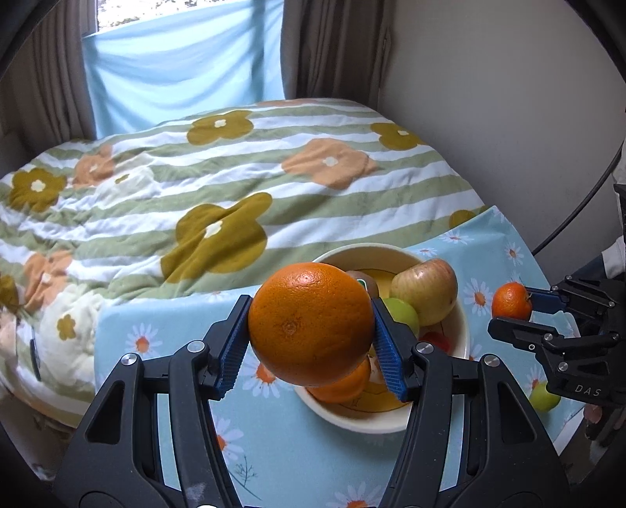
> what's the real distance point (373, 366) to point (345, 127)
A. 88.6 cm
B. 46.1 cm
A
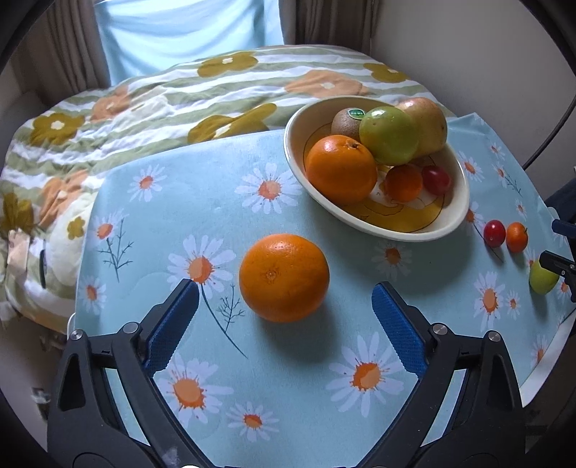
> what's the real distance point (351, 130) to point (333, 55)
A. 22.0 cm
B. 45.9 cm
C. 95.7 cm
C
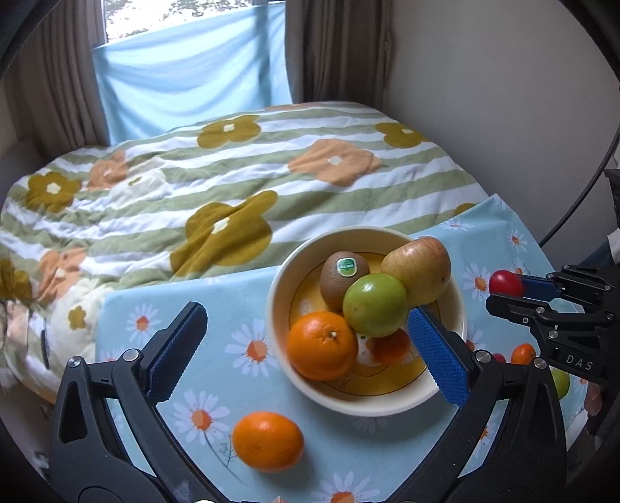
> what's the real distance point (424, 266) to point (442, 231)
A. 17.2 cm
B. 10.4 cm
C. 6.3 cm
A
